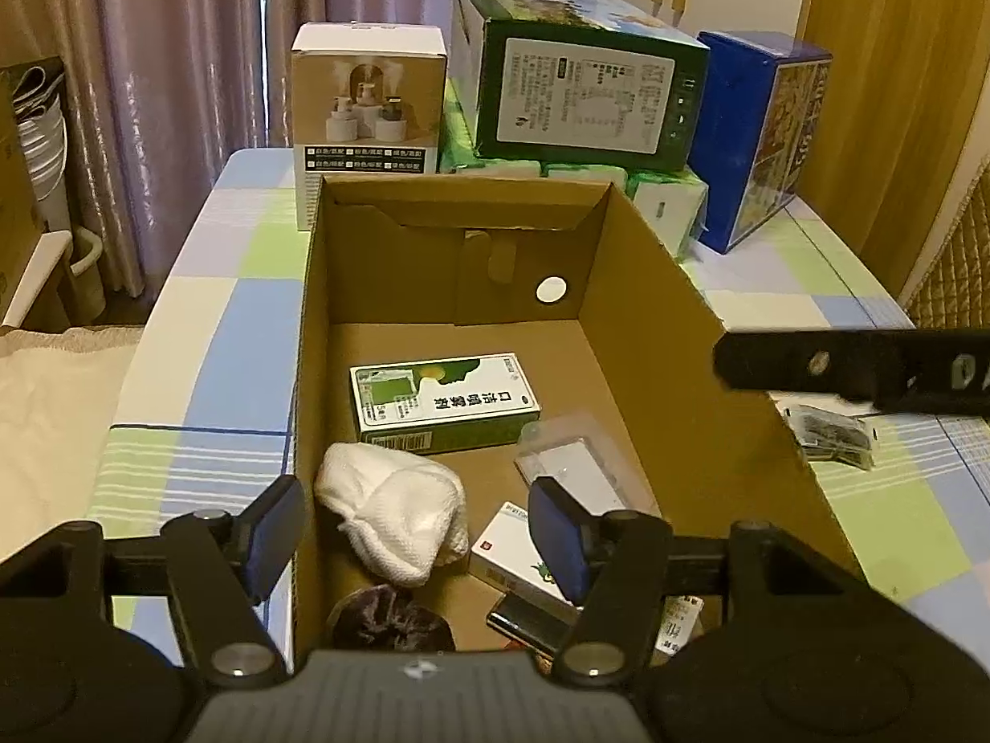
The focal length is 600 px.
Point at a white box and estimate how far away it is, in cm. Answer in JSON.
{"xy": [365, 83], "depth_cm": 48.1}
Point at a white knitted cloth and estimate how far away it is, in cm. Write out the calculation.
Location: (401, 504)
Endpoints: (348, 536), (445, 467)
Size in the image = √((445 − 348)² + (536 − 467)²) = 119 px
Actual size ≈ 6.0 cm
Distance from the camera = focal length × actual size / size in the image = 600 × 6.0 / 119 = 30.3 cm
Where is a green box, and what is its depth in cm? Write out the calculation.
Location: (450, 402)
Endpoints: (355, 413), (534, 397)
Size in the image = √((534 − 355)² + (413 − 397)²) = 180 px
Actual size ≈ 11.5 cm
Distance from the camera = focal length × actual size / size in the image = 600 × 11.5 / 180 = 38.3 cm
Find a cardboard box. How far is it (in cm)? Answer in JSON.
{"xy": [557, 73], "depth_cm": 45.4}
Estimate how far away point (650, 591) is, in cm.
7.4
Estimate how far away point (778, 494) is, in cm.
23.4
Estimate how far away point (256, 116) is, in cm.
145.2
